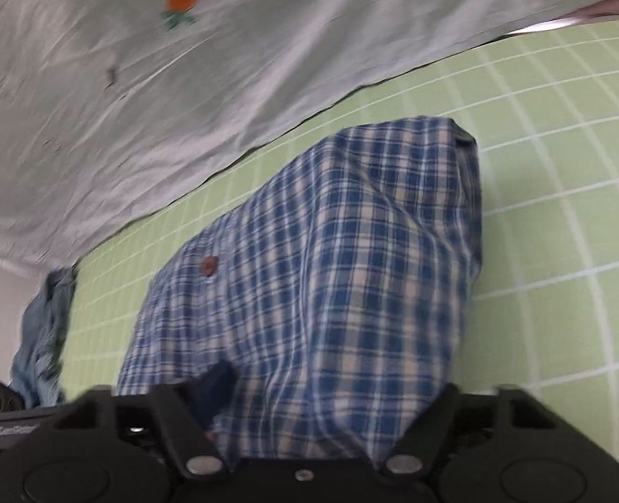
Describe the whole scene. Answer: A black gripper at the bottom of the view is at a blue and white plaid cloth item with a brown button. The cloth lies on a green surface with a pale grid pattern. A whitish sheet with a bit of orange and green print covers the upper left, and some blue fabric shows at the left edge.
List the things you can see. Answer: Plaid buttoned cloth, green checked surface, whitish printed sheet, blue fabric, black gripper
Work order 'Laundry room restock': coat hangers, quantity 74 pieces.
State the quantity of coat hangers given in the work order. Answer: The work order gives a quantity of 74 pieces.
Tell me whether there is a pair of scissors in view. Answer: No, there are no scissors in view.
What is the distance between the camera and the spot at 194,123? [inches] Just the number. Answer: 13.8
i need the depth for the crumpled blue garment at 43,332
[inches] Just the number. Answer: 20.0
